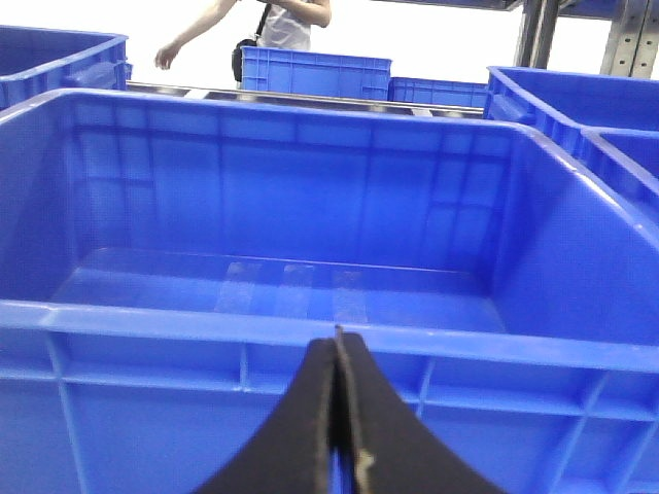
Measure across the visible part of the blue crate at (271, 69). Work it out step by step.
Actual size ~ 32.8 cm
Opposite edges: (243, 67), (388, 79)
Size in pixels = sqrt((388 - 243)**2 + (79 - 67)**2) = 145 px
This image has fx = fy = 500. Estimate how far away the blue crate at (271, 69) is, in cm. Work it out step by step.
Depth = focal length * actual size / size in pixels = 500 * 32.8 / 145 = 113.1 cm
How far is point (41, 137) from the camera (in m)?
0.394
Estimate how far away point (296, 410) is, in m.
0.082
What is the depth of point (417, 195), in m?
0.459
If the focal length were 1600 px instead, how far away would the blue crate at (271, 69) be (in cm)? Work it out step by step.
Depth = focal length * actual size / size in pixels = 1600 * 32.8 / 145 = 361.9 cm
